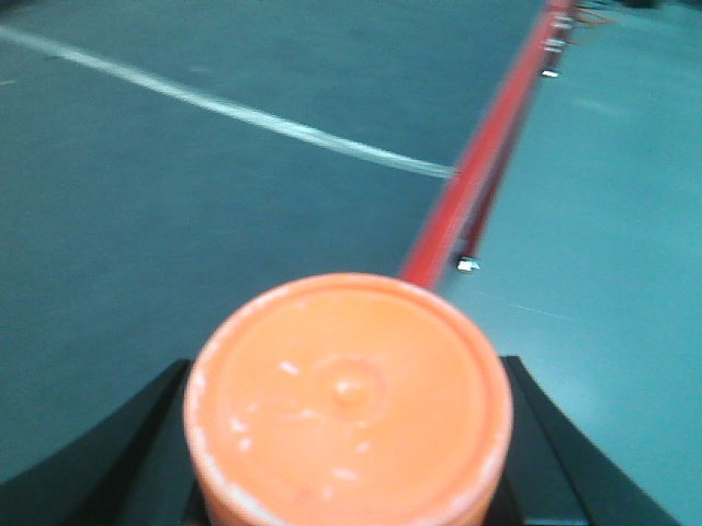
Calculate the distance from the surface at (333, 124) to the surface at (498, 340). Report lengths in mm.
872mm.
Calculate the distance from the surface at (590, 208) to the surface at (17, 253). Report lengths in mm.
1708mm.
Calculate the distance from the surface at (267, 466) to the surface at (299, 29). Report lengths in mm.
927mm.
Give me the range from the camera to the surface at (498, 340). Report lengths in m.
1.422m.
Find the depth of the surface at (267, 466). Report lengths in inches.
3.0in.
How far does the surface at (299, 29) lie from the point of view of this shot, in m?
0.918m.
